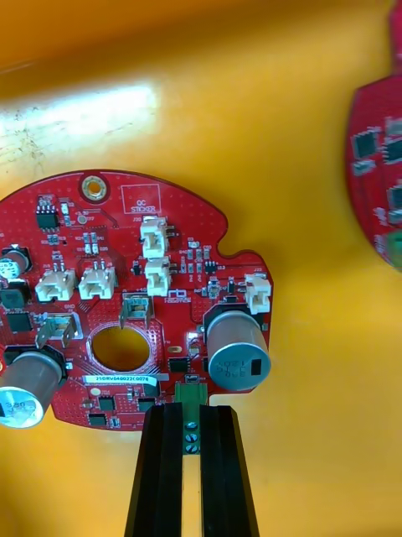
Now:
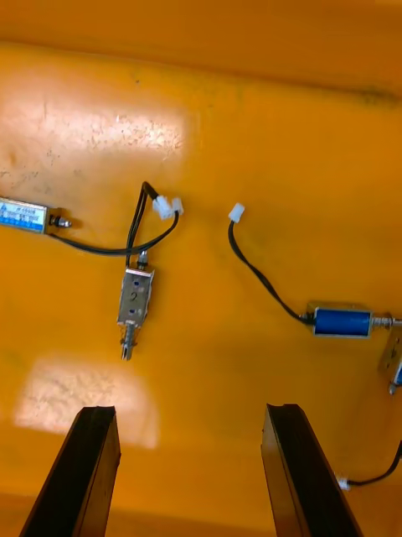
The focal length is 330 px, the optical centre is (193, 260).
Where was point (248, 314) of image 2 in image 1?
out of view
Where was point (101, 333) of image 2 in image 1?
out of view
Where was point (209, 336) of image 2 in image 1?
out of view
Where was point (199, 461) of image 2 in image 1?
out of view
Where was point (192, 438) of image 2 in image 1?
out of view
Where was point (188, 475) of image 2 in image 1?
out of view
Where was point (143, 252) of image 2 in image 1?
out of view
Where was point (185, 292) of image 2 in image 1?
out of view
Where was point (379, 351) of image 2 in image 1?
out of view
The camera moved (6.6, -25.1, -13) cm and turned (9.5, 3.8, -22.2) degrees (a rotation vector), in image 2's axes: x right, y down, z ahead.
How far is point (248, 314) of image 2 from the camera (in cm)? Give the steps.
In image 1: out of view, so can't triangulate
Estimated depth ~ 18.4 cm
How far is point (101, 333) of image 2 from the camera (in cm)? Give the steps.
In image 1: out of view, so can't triangulate
Estimated depth ~ 18.9 cm
